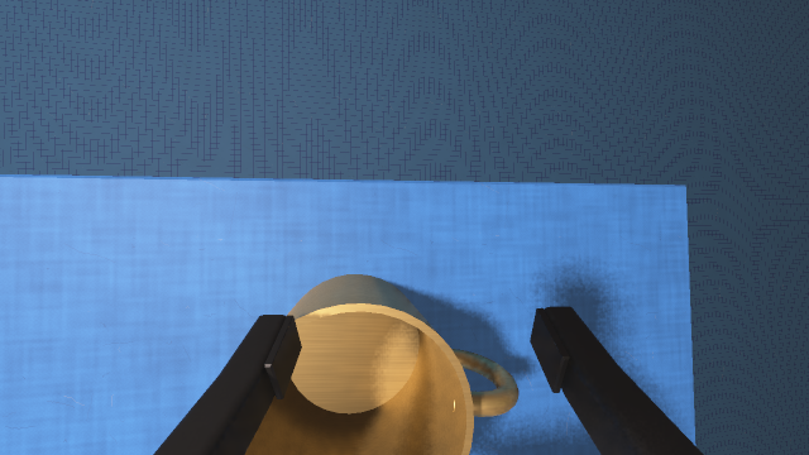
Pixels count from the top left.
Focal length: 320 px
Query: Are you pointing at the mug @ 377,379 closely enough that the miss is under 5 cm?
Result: No
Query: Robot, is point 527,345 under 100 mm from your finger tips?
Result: No
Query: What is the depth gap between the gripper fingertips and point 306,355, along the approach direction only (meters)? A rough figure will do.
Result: Roughly 0.06 m.
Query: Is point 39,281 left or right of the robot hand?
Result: Left, I think.
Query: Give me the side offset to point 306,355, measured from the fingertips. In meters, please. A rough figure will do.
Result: My estimate is 0.07 m left.
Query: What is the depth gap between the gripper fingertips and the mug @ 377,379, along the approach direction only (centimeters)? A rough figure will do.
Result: 6 cm along the approach axis.
